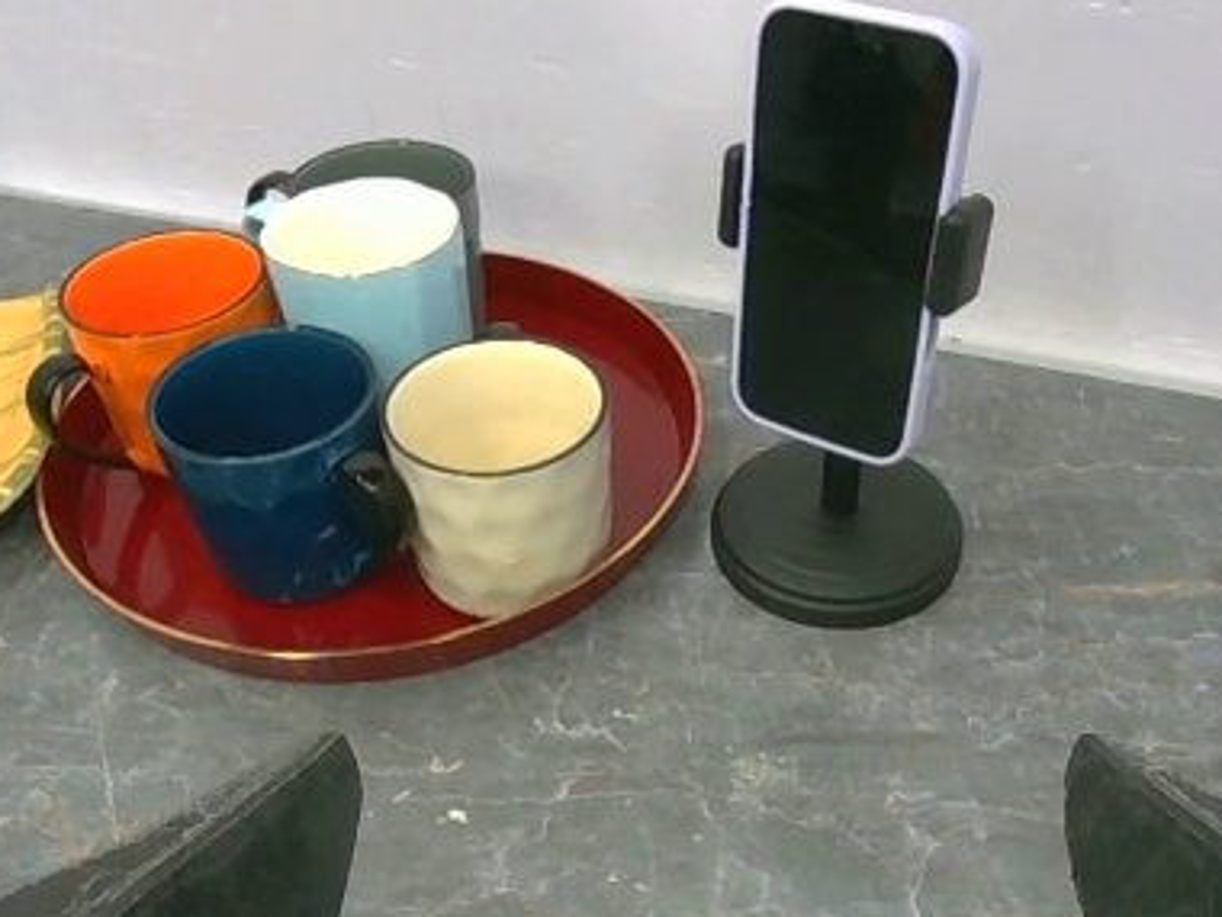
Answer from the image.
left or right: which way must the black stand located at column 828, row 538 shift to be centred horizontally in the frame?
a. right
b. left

b

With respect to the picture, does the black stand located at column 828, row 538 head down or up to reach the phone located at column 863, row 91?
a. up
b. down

a

